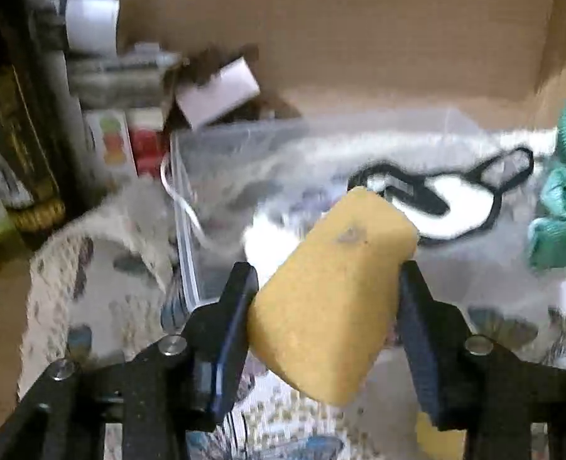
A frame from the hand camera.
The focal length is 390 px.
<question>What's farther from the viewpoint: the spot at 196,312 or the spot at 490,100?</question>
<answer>the spot at 490,100</answer>
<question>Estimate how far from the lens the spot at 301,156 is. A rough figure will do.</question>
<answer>14 inches</answer>
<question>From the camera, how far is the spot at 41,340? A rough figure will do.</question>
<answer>8 inches</answer>
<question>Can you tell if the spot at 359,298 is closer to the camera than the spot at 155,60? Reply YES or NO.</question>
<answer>YES</answer>
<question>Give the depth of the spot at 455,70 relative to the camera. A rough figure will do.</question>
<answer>17 inches</answer>
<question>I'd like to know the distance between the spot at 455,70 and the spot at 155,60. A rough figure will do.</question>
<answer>15 inches</answer>
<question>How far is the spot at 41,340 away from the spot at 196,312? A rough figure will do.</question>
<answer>7 inches</answer>
